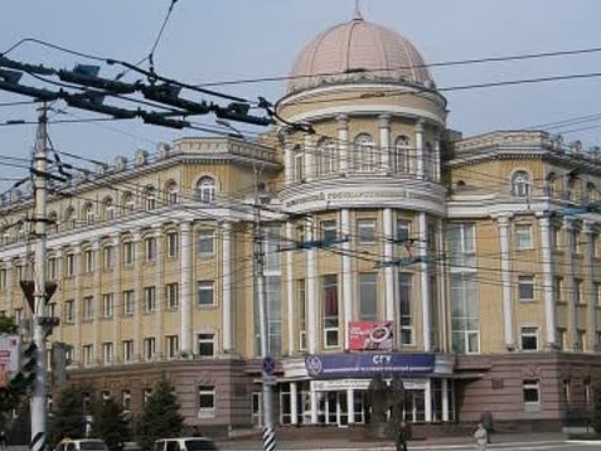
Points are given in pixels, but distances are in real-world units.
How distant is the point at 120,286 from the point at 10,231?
13774 millimetres

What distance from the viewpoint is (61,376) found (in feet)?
73.0

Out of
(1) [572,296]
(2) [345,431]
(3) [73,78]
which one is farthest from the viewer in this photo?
(1) [572,296]

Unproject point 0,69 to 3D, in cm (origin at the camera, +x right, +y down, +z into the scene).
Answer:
(-415, -215, 1552)

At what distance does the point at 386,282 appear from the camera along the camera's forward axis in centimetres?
5636

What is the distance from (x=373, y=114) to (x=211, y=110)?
136 ft

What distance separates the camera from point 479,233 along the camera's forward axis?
61681mm

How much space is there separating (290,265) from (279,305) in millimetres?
2542

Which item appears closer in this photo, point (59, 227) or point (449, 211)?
point (449, 211)

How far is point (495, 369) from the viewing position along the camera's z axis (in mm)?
59754

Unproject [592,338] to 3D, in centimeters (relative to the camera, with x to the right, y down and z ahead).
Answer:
(1668, 643, 6385)

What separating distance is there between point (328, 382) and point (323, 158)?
11.6 metres

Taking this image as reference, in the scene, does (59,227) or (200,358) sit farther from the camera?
(59,227)

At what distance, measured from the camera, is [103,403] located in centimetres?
5737

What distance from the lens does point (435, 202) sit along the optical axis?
193ft

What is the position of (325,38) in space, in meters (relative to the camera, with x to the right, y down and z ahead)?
(1.42, -10.51, 62.91)

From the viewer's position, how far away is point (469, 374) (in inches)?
2361

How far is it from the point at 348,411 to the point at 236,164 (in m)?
15.8

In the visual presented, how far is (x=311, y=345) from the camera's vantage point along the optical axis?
5704 cm

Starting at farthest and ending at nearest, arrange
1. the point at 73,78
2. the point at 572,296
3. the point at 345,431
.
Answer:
1. the point at 572,296
2. the point at 345,431
3. the point at 73,78

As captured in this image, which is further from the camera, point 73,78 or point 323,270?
point 323,270

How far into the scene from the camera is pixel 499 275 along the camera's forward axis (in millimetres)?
61150

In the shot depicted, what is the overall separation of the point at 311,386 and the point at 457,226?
12442mm
